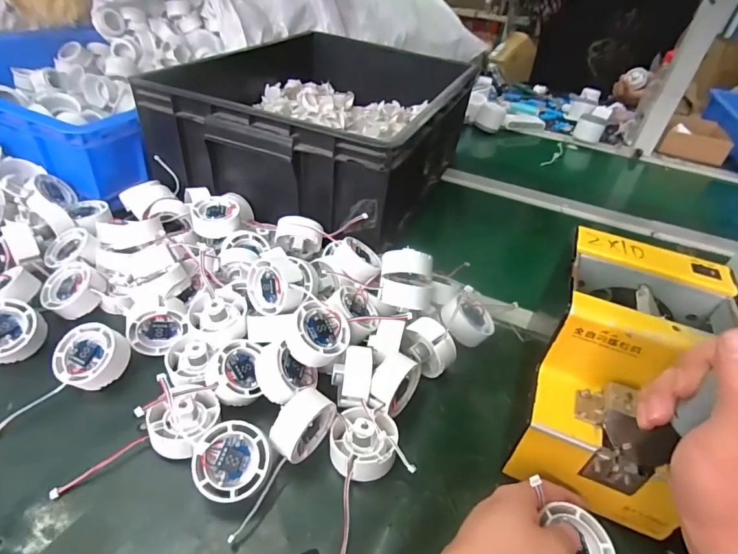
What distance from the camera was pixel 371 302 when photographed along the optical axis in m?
0.45

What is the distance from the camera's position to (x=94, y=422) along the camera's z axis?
36.3cm

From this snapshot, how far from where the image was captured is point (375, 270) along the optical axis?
473 mm

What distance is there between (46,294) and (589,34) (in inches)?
58.33

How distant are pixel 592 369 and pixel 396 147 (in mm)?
274

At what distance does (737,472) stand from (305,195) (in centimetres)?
44.6

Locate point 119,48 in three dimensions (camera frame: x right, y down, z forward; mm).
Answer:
(-481, -440, 834)

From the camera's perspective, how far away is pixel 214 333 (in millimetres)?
400

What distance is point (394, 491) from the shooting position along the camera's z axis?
33.2 centimetres

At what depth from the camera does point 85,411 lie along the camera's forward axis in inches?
14.44

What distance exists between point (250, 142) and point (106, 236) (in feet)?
0.66

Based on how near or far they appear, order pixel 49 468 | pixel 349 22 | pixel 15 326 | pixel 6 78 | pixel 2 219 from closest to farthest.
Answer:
pixel 49 468 → pixel 15 326 → pixel 2 219 → pixel 6 78 → pixel 349 22

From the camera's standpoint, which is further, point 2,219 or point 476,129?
point 476,129

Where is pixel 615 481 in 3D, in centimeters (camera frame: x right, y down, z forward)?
(17.6, 14.6, 30.8)

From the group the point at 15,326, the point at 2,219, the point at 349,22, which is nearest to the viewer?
the point at 15,326

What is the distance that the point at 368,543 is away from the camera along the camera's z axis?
0.999 ft

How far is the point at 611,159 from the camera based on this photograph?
3.232ft

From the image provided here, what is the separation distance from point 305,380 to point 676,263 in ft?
1.07

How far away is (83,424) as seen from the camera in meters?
0.36

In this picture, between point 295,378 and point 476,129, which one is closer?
point 295,378

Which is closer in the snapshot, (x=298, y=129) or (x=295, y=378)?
(x=295, y=378)

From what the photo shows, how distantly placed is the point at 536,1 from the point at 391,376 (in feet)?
4.30

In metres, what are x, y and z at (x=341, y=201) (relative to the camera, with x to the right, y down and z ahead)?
(-0.033, -0.091, 0.524)
